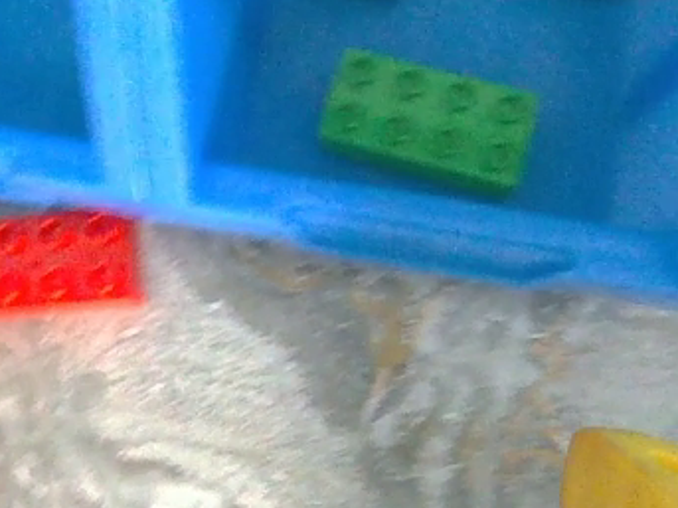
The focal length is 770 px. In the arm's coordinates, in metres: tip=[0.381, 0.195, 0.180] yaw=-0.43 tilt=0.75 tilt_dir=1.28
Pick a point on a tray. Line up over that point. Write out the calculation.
Tray: at (141, 64)
Where the gripper would land: (317, 441)
Offset right in the picture: about -0.032 m
Offset up in the picture: about 0.087 m
Picture right, in the arm's axes = (cos(yaw), sin(yaw)) = (cos(-0.43), sin(-0.43)) = (0.909, -0.417)
Picture up, in the arm's axes = (-sin(yaw), cos(yaw)) = (0.417, 0.909)
Move = offset right * picture right + offset up * picture up = -0.032 * (0.909, -0.417) + 0.087 * (0.417, 0.909) = (0.007, 0.092) m
Goal = tip + move = (0.381, 0.195) + (0.007, 0.092) = (0.388, 0.287) m
Length of the move = sqrt(0.007^2 + 0.092^2) = 0.092 m
Lined up already (within 0.02 m)? 0.092 >= 0.02, so no
